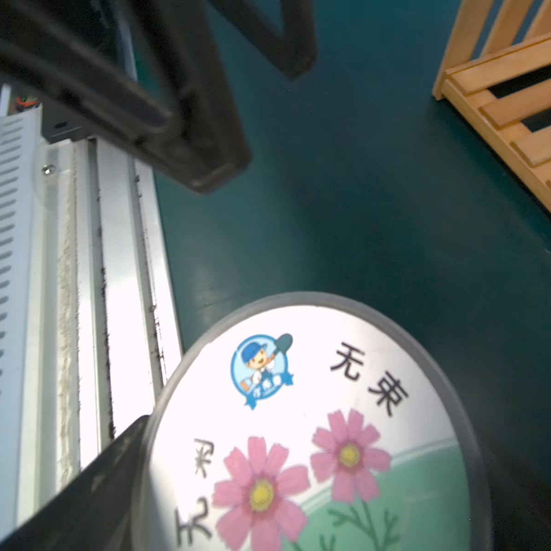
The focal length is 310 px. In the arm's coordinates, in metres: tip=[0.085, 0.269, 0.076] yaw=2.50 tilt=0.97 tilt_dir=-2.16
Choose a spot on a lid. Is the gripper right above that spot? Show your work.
Lid: pixel (311, 446)
Going straight down, the gripper lands at: (293, 434)
Error right in the picture ≈ 0.006 m
Error up in the picture ≈ -0.003 m
Picture right, in the arm's axes = (cos(yaw), sin(yaw)) = (cos(2.50), sin(2.50)) = (-0.801, 0.598)
Picture up, in the arm's axes = (-sin(yaw), cos(yaw)) = (-0.598, -0.801)
Move = error right × picture right + error up × picture up = 0.006 × (-0.801, 0.598) + (-0.003) × (-0.598, -0.801) = (-0.003, 0.006) m
Goal = tip + move = (0.085, 0.269) + (-0.003, 0.006) = (0.082, 0.275) m
Length of the move = √((-0.003)² + 0.006²) = 0.007 m
Lined up (within 0.02 m)? 0.007 < 0.02, so yes
